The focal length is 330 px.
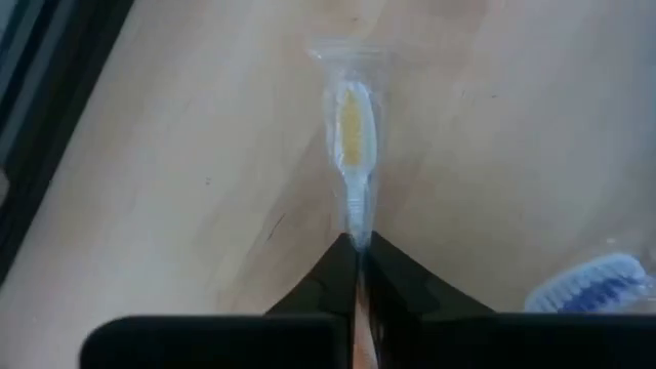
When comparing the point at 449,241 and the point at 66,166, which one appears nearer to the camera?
the point at 449,241

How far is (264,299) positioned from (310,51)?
8.9 cm

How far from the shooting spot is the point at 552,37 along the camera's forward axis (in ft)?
0.320

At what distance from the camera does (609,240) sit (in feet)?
0.313

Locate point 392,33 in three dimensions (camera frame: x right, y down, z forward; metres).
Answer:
(0.020, -0.050, 0.108)

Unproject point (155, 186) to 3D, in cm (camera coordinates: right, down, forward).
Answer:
(-6.8, -0.1, 12.8)

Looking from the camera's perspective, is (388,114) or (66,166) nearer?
(388,114)

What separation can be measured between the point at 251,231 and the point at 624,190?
117 mm

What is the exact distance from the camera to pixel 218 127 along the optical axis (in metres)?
0.122

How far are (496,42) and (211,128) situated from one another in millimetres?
100

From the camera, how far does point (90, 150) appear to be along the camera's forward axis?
0.134 m

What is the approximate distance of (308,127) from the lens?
0.375 ft

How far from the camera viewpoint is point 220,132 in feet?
0.398

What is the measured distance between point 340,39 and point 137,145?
8.7cm

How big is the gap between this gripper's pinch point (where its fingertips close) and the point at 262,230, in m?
0.035

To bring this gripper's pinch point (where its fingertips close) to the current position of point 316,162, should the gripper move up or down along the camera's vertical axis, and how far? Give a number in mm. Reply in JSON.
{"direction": "up", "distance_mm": 28}

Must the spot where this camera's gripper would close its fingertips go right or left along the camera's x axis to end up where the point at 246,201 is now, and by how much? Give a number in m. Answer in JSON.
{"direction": "left", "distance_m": 0.040}

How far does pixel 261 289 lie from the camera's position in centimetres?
11.9

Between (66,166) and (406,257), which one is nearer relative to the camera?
(406,257)

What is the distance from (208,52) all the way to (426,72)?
7.9 centimetres

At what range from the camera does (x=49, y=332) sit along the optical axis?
5.53 inches

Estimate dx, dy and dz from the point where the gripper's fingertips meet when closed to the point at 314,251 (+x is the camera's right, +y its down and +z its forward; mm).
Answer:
(-16, 3, 5)

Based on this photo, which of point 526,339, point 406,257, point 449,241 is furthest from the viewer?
point 449,241

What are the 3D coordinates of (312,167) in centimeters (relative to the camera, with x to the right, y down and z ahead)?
(-0.6, -0.7, 11.4)

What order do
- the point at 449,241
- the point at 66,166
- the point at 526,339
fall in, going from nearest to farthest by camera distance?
the point at 526,339 → the point at 449,241 → the point at 66,166

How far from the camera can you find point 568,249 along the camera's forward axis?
9.8 cm
